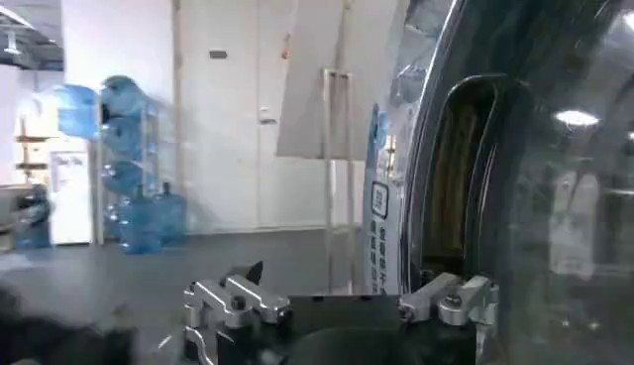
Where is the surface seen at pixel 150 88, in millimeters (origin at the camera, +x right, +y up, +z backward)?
(-1562, 907, -2957)

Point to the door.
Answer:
(516, 187)

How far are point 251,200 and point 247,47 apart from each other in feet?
4.920

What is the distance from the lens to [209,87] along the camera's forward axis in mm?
3103

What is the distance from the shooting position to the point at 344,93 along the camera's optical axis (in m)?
1.422

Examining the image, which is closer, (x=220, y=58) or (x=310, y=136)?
(x=310, y=136)

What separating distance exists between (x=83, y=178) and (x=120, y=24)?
1434 millimetres

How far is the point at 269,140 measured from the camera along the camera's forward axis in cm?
322.0

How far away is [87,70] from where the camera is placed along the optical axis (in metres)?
2.887

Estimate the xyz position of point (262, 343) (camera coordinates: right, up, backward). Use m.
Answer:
(-0.021, -0.056, -0.116)

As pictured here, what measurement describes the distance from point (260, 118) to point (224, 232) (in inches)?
45.99

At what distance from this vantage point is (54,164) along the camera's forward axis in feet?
8.506

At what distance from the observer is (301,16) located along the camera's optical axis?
125.2 cm

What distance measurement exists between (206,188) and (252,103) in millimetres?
942

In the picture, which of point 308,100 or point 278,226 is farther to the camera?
point 278,226

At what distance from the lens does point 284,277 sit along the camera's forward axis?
72.08 inches

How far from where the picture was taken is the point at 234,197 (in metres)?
3.181
